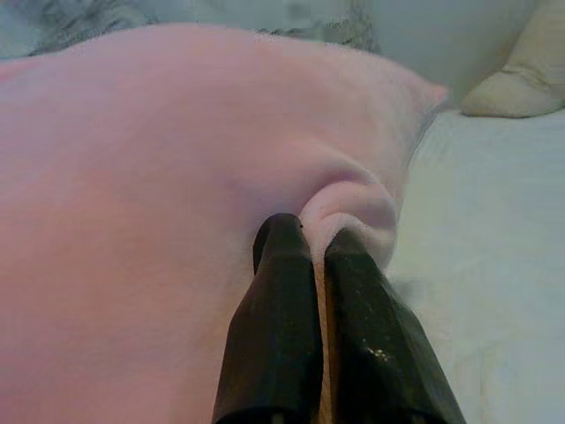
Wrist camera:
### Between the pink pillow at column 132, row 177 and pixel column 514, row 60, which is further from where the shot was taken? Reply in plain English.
Of pixel column 514, row 60 and the pink pillow at column 132, row 177, the camera is farther from pixel column 514, row 60.

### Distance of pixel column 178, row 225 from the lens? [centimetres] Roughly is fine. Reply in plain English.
In camera coordinates, pixel column 178, row 225 has a depth of 10 centimetres.

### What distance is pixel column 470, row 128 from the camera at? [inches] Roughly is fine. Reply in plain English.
Pixel column 470, row 128 appears at a camera distance of 37 inches.

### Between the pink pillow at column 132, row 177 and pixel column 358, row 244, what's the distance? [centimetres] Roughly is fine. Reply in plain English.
Measured in 3D, the distance from the pink pillow at column 132, row 177 to pixel column 358, row 244 is 6 centimetres.

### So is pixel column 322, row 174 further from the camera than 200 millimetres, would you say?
No.

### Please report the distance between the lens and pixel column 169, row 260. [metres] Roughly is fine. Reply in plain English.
Pixel column 169, row 260 sits 0.09 metres from the camera.

